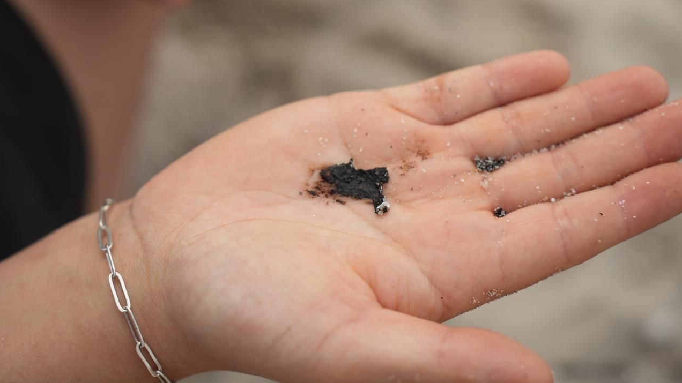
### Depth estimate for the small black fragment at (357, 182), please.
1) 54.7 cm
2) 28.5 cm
2) 28.5 cm

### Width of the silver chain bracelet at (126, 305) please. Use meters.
0.003 m

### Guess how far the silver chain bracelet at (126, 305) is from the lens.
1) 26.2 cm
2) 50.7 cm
1) 26.2 cm

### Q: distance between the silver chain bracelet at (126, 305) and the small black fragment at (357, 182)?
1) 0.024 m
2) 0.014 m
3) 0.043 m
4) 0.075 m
4) 0.075 m

